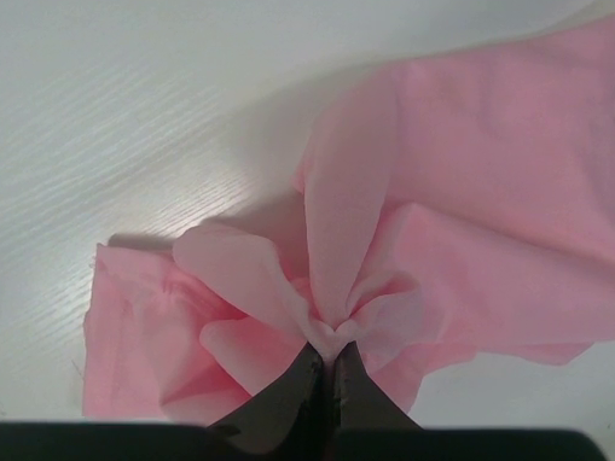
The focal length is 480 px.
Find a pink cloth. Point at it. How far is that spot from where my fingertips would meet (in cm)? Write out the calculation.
Where the fingertips would meet: at (332, 338), depth ≈ 14.9 cm
Pink cloth: at (527, 199), depth ≈ 30.9 cm
Ahead = object depth − fingertip depth = 30.9 − 14.9 = 16.0 cm
Right of the fingertips ≈ 12.1 cm
Down from the fingertips ≈ -7.3 cm
Distance = √(ahead² + right² + down²) = √(16.0² + 12.1² + (-7.3)²) = 21.3 cm
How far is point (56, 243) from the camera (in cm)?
27.4
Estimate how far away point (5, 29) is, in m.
0.247
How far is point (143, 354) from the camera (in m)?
0.283
